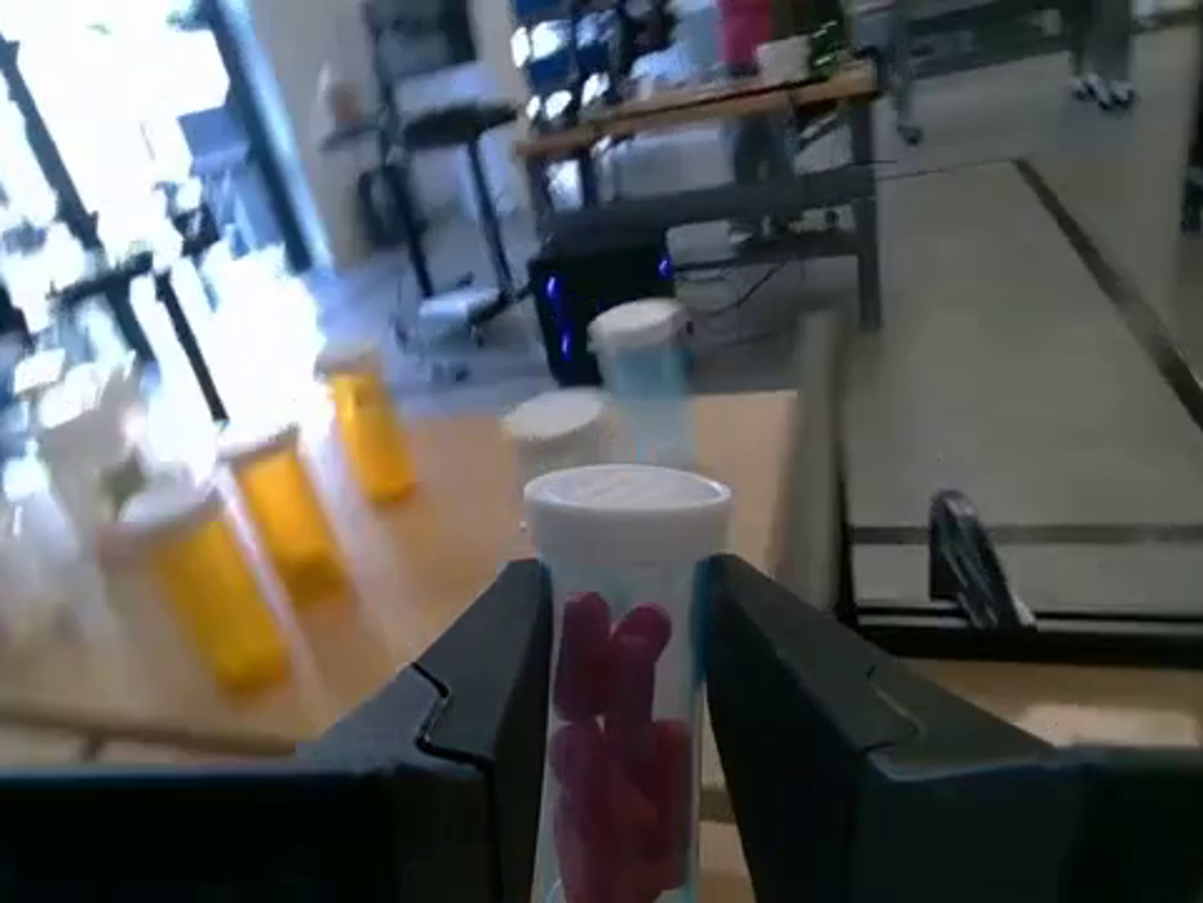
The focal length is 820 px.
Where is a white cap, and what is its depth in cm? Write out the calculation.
Position in the image: (612, 512)
Opposite edges: (527, 515), (728, 515)
Span in the image = 728 - 527 = 201 px
True span ≈ 2.4 cm
Depth = focal length · true span / span in the image = 820 · 2.4 / 201 = 9.8 cm
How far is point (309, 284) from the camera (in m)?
5.104
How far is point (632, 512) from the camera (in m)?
0.093
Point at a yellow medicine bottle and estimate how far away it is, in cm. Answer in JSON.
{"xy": [176, 530], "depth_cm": 20.5}
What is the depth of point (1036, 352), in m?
2.474
